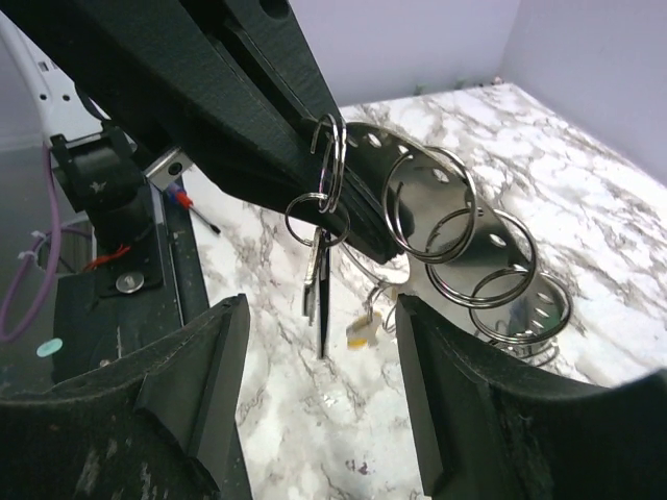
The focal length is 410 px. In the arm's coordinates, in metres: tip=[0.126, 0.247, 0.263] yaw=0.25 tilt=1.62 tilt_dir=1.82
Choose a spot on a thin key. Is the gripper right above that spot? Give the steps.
Thin key: at (318, 247)
Going straight down, the gripper lands at: (314, 487)
Gap right in the image: about -0.001 m
Gap up in the image: about 0.007 m
Image right, in the arm's axes = (cos(yaw), sin(yaw)) = (cos(0.25), sin(0.25)) = (0.969, 0.247)
Image up, in the arm's axes = (-sin(yaw), cos(yaw)) = (-0.247, 0.969)
Move = gap right * image right + gap up * image up = -0.001 * (0.969, 0.247) + 0.007 * (-0.247, 0.969) = (-0.003, 0.007) m
Target = tip + move = (0.126, 0.247) + (-0.003, 0.007) = (0.123, 0.254) m
Distance to move = sqrt((-0.003)^2 + 0.007^2) = 0.008 m
Lined up (within 0.02 m)? 0.008 < 0.02, so yes
